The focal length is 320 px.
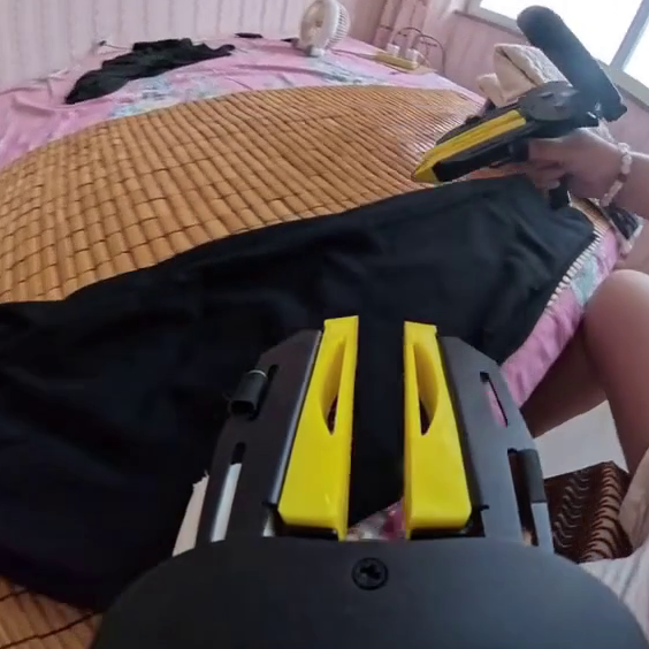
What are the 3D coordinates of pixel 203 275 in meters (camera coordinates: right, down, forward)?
(-0.157, -0.061, 0.403)

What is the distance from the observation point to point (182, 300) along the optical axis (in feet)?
1.254

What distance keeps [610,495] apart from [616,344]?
27.5cm

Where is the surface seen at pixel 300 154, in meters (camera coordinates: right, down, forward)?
(-0.064, -0.381, 0.680)

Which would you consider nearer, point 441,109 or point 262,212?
point 262,212

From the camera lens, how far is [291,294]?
16.57 inches

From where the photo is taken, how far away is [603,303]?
0.490 meters

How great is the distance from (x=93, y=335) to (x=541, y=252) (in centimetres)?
77.3

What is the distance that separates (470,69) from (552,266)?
90.90 inches

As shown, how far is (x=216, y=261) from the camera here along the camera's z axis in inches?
16.11

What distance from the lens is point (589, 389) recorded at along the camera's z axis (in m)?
0.553

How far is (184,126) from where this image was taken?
719mm

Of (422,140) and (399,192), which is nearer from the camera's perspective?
(399,192)

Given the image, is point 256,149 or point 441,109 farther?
point 441,109

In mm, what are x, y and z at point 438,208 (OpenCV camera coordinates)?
(217, -227, 578)

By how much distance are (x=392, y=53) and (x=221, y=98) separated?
1321 millimetres

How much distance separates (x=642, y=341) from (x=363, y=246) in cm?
50.4

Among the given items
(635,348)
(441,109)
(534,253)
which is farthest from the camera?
(441,109)

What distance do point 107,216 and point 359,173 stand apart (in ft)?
1.684

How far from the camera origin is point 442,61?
1.941 meters

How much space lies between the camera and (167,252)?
18.14 inches

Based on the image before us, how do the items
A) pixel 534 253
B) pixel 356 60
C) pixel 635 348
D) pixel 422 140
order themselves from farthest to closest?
1. pixel 356 60
2. pixel 422 140
3. pixel 534 253
4. pixel 635 348

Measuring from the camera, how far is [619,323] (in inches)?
16.98
